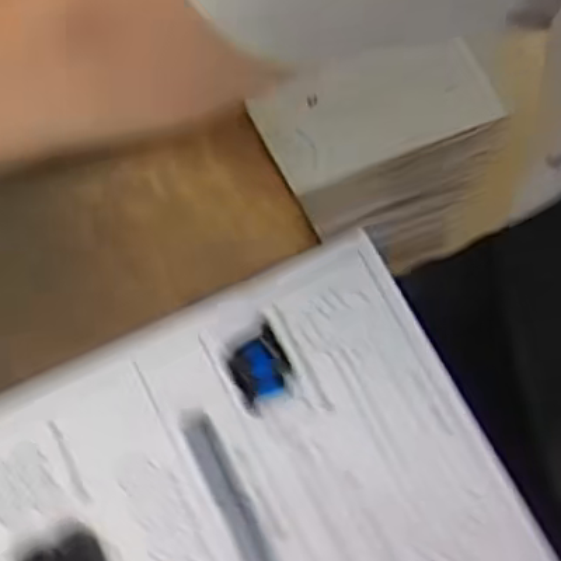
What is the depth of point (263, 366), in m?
0.42
